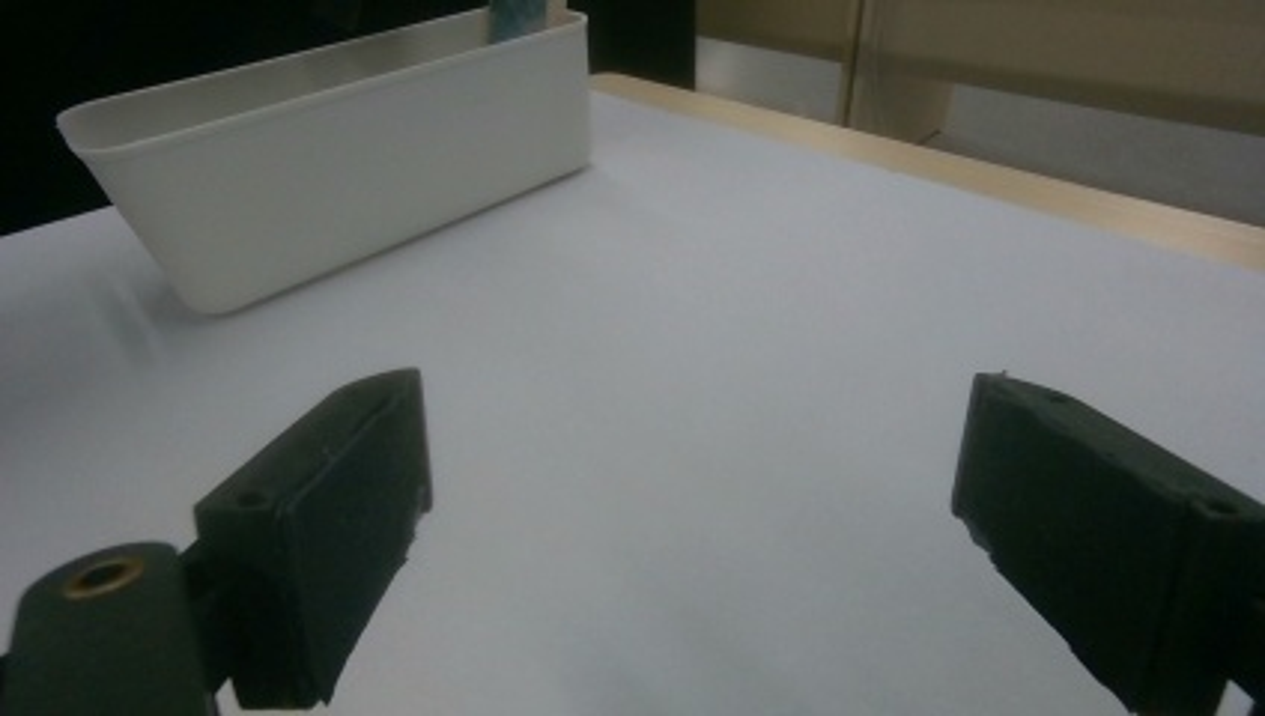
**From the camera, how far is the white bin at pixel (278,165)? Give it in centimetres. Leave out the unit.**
31.4

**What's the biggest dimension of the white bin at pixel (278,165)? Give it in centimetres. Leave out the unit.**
25.6

